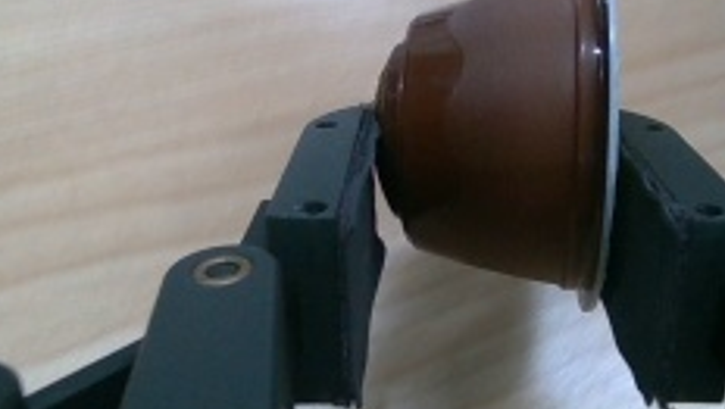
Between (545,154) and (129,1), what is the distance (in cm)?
14.4

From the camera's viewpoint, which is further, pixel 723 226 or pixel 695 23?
pixel 695 23

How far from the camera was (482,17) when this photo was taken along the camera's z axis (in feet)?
0.315

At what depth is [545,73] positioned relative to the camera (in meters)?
0.088

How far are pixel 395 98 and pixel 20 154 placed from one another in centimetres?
10.5

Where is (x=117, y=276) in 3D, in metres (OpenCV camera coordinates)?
(-0.049, 0.014, 0.145)

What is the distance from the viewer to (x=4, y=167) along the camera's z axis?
0.161 m

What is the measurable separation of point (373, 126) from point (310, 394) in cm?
4.0

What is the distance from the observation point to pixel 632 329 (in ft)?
0.287

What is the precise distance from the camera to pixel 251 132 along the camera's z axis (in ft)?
0.540

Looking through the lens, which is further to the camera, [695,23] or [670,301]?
[695,23]

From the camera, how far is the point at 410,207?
0.101m

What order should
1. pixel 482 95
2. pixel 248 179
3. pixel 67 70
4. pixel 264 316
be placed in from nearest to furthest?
pixel 264 316
pixel 482 95
pixel 248 179
pixel 67 70

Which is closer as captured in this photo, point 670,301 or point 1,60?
point 670,301

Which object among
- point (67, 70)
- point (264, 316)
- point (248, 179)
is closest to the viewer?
point (264, 316)

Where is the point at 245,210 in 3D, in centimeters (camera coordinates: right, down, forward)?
(-2.5, 0.1, 15.3)

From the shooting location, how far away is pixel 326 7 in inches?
7.40

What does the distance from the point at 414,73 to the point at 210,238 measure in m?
0.071

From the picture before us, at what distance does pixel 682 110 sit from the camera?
16.4 centimetres

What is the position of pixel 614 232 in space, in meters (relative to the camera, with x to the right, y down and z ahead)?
(0.036, 0.004, 0.093)

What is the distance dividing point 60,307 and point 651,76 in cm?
14.9

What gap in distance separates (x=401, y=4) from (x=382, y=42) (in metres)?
0.016

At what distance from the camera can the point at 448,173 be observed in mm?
94
